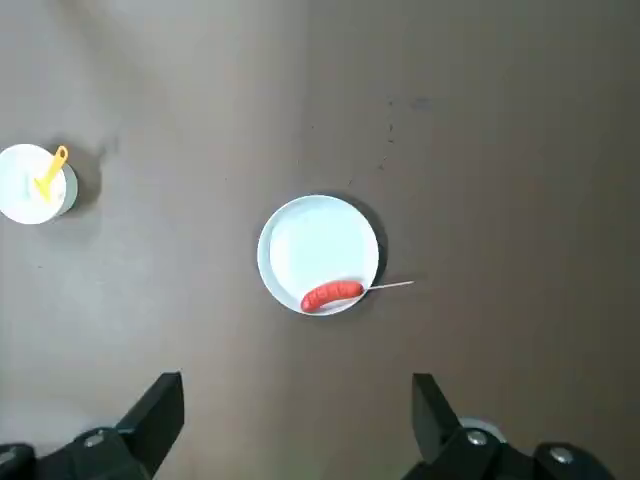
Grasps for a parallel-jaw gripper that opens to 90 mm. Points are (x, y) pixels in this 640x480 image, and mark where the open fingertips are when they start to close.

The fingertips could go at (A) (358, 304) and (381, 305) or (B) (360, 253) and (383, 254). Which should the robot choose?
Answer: B

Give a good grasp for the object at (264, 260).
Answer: [[309, 318], [340, 272]]

